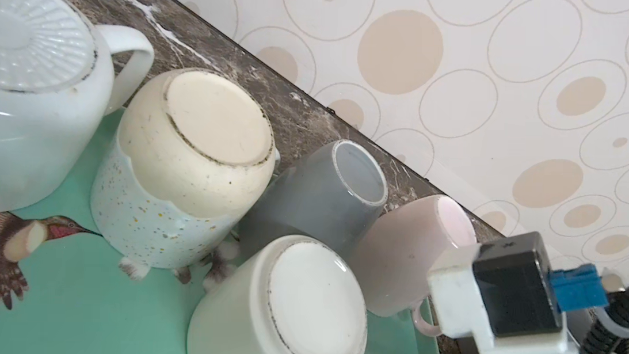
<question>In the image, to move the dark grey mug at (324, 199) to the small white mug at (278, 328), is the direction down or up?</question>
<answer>down</answer>
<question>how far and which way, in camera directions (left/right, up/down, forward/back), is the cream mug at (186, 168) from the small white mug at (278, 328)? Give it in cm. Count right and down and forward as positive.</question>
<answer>(-4.7, -7.4, 0.5)</answer>
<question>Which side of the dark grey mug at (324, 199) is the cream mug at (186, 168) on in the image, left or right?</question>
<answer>left</answer>
